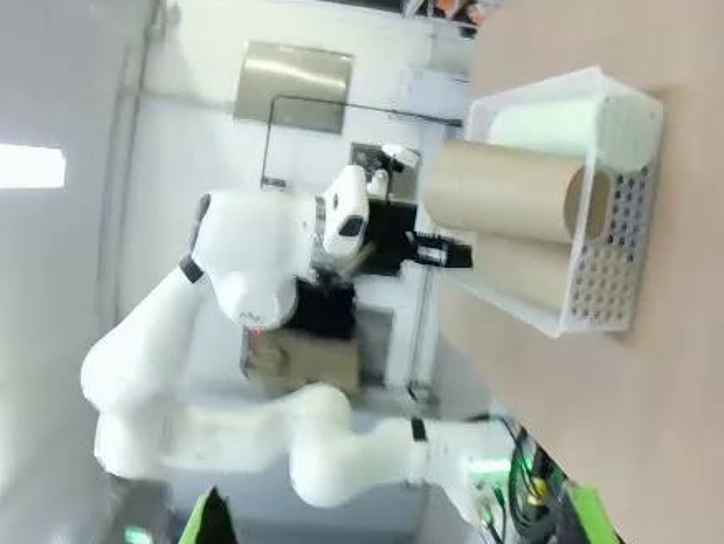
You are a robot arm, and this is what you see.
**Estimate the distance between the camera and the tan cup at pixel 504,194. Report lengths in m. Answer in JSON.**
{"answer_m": 0.465}

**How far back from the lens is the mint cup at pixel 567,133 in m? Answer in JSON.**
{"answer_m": 0.459}

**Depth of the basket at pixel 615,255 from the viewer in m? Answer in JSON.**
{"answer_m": 0.445}

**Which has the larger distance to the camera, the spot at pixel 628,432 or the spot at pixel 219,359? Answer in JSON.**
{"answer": "spot at pixel 219,359"}

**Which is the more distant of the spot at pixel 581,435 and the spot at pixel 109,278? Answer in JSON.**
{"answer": "spot at pixel 109,278"}

